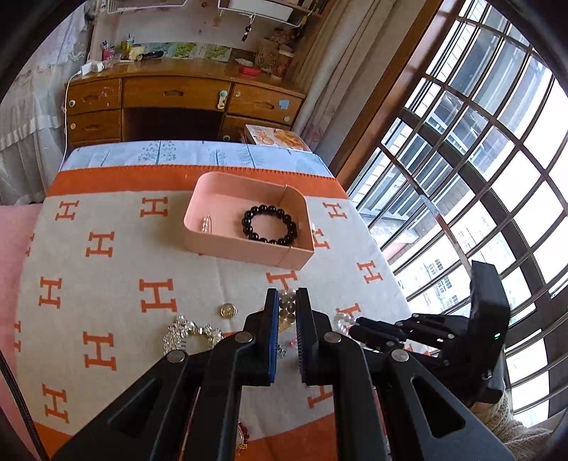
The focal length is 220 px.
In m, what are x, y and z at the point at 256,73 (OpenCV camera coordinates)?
(-0.127, -0.809, 0.826)

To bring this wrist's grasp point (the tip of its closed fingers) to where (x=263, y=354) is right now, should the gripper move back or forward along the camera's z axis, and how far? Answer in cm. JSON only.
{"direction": "back", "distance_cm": 5.8}

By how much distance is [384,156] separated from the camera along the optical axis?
0.90 m

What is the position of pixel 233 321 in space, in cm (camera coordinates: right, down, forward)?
(-5.9, 9.7, 24.8)

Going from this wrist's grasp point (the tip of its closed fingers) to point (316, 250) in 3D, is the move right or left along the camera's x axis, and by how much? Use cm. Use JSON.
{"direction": "right", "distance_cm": 5.8}

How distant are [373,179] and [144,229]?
3.471ft

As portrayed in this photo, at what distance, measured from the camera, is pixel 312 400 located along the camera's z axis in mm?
214

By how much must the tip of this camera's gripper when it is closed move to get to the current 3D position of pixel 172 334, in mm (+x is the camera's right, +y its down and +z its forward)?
(-125, 72, 79)

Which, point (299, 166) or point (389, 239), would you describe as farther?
point (389, 239)

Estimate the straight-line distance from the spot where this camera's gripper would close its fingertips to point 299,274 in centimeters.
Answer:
19.5

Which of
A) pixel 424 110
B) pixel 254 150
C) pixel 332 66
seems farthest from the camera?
pixel 332 66

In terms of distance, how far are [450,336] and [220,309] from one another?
262 millimetres

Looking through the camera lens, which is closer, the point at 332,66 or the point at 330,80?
the point at 332,66

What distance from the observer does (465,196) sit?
0.53 meters

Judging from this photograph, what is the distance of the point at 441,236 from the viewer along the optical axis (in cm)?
57.8

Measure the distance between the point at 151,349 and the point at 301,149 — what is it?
0.81m

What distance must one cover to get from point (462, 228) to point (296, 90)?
0.90 meters

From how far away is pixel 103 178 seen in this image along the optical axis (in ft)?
0.95

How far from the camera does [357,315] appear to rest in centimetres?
31.3

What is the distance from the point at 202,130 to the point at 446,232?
3.718ft

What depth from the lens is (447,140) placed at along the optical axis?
20.70 inches

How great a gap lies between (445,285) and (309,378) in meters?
0.73

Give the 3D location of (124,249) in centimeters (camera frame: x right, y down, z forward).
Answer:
(-21.7, 1.1, 24.3)

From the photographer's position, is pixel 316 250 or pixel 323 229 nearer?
pixel 316 250

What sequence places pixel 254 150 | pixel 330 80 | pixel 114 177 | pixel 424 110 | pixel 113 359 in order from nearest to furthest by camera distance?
pixel 113 359, pixel 114 177, pixel 254 150, pixel 424 110, pixel 330 80

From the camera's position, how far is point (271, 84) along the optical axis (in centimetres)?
78.0

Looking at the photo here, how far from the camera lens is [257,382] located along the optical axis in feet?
0.21
